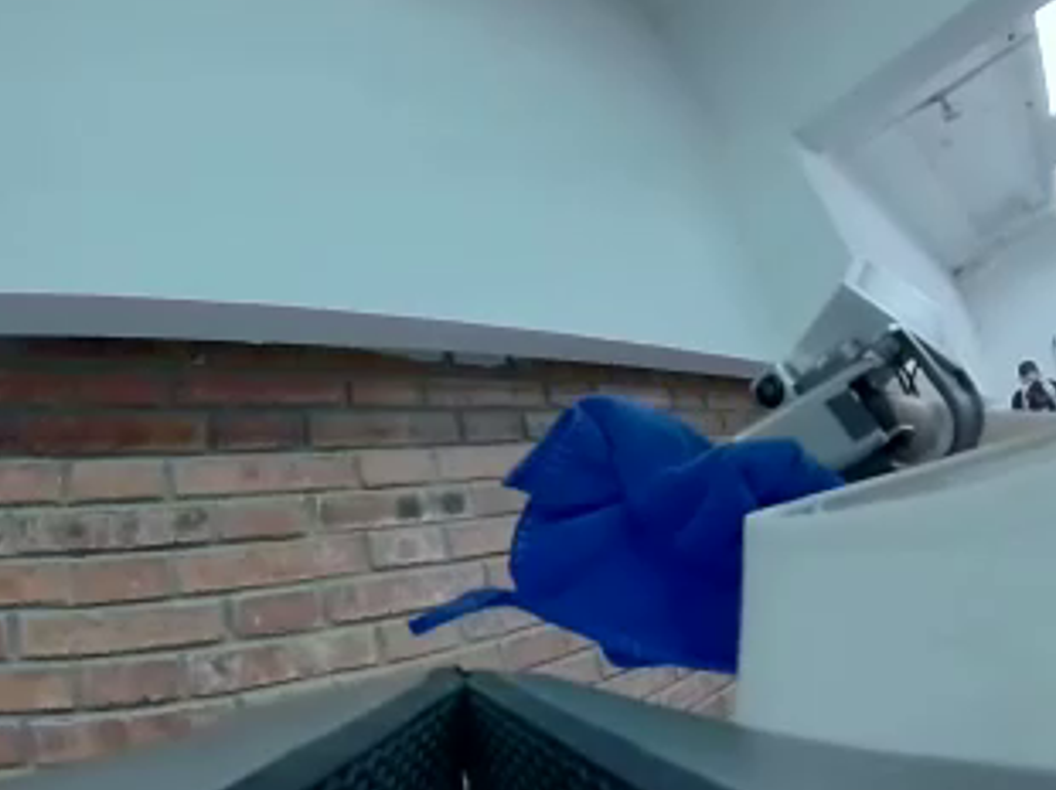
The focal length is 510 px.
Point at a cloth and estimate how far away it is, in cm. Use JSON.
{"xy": [635, 529], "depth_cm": 17.0}
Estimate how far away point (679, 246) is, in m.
1.111
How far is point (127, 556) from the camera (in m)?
0.534
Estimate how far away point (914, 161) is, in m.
2.762
